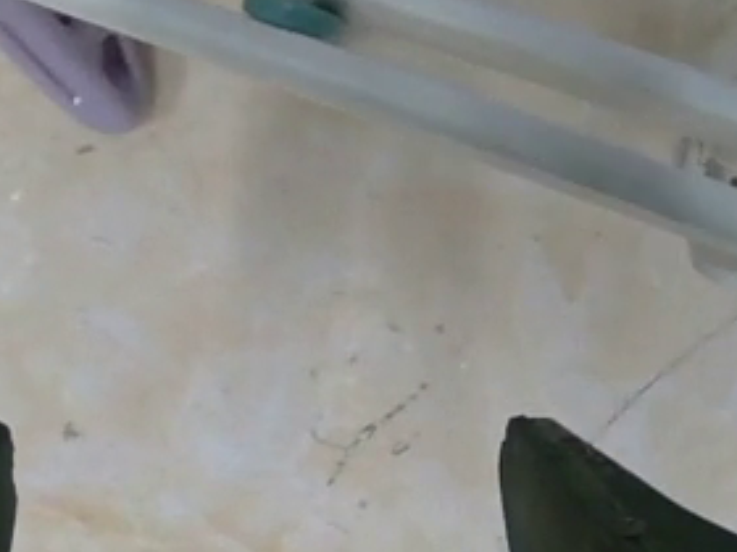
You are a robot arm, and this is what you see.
1. How much is the distance from the spot at pixel (190, 358) to the spot at pixel (543, 222)? Measure in millimeters. Roughly is fine.
80 mm
2. How far is it from the spot at pixel (377, 245) over to the spot at pixel (398, 164)? Measure in millimeters. Roughly is fine.
17 mm
3. Give an estimate of the distance between the spot at pixel (564, 22) and the spot at pixel (464, 219). Measure in millimeters. Roughly is fine.
42 mm
4. In this picture, how far from the camera is the spot at pixel (398, 164)? Measure in millimeters. Roughly is fine.
229 mm
5. please estimate depth for the spot at pixel (543, 222)
Measure in millimeters. Roughly is fine.
228 mm
